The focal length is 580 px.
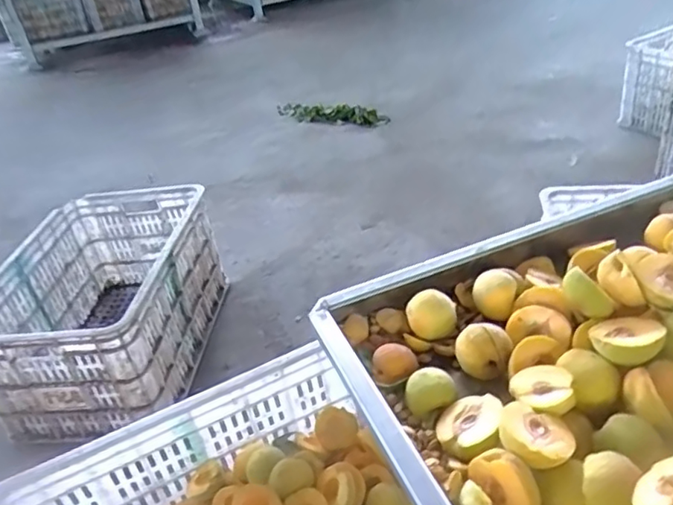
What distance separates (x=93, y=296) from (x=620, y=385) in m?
1.388

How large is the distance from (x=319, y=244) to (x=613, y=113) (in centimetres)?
129.3

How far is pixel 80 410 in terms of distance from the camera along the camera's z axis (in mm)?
1138

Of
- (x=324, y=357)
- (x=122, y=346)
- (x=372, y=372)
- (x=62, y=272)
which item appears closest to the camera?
(x=372, y=372)

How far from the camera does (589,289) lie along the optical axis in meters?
0.580

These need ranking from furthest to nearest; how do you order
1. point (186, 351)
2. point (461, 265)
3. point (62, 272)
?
point (62, 272), point (186, 351), point (461, 265)

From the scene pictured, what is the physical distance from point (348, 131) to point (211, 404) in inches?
67.06

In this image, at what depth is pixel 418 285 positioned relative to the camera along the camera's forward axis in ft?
2.266

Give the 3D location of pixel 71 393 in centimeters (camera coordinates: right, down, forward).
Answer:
(-50.5, 26.9, 110.9)

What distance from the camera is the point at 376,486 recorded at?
835 mm

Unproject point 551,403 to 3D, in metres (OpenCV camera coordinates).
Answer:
(0.187, 0.131, 0.501)

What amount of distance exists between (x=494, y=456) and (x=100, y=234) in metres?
1.329

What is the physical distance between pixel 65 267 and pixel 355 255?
2.481 feet

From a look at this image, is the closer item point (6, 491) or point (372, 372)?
point (372, 372)

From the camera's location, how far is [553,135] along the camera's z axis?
2074 mm

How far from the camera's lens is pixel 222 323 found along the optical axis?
142.0 centimetres

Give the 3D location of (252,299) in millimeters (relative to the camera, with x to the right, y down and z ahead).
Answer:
(-217, 122, 1499)

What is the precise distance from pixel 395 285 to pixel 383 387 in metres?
0.137

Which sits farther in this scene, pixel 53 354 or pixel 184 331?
pixel 184 331

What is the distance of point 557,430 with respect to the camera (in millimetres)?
481

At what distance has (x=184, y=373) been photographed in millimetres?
1249

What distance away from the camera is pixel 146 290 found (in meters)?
1.086

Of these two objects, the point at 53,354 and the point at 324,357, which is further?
the point at 53,354
